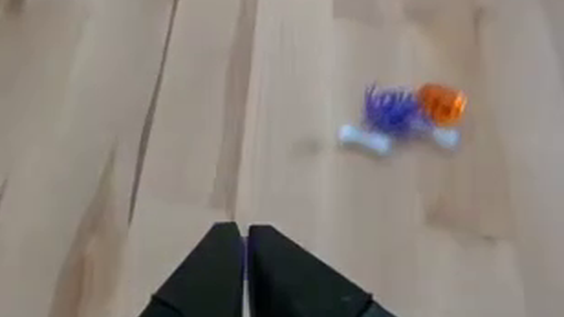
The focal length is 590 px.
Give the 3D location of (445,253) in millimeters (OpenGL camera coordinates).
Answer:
(71, -42, -278)

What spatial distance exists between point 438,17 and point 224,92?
149 mm

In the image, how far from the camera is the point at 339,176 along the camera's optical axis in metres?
0.285

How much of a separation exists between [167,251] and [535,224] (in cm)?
17.6

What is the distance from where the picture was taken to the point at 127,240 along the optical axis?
239 mm

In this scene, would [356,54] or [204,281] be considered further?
[356,54]

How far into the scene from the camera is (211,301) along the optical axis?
74mm

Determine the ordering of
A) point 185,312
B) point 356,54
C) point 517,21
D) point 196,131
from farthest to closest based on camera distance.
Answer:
1. point 517,21
2. point 356,54
3. point 196,131
4. point 185,312

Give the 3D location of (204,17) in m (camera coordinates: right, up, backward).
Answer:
(-0.043, 0.076, -0.318)

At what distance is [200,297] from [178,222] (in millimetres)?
179

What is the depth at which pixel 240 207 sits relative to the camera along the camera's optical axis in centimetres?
26.2

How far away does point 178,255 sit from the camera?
242 millimetres

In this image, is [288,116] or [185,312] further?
[288,116]

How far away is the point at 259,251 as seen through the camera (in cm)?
9.3

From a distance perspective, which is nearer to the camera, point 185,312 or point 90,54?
point 185,312

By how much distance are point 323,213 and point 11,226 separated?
13.4cm

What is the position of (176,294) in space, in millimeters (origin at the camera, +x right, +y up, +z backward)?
(-14, -17, -75)

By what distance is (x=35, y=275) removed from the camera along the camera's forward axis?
221 millimetres

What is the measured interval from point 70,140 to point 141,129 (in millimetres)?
33

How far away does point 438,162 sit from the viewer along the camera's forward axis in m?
0.305

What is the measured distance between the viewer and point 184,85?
0.951 ft

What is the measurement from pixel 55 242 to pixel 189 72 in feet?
0.362

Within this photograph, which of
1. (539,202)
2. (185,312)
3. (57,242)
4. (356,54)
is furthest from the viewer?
(356,54)
